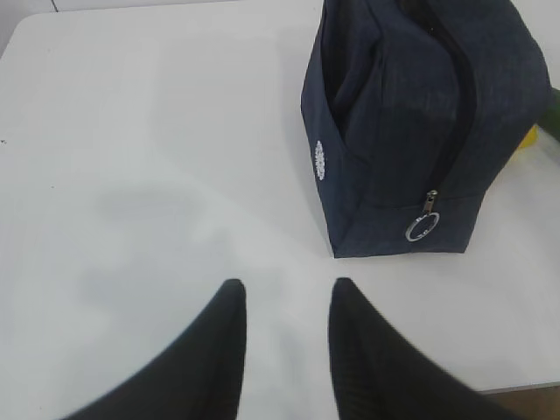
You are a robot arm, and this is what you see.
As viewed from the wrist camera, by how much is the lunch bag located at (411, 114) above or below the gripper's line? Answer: Just 2.4 centimeters up.
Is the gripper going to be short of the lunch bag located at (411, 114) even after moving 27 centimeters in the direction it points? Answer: no
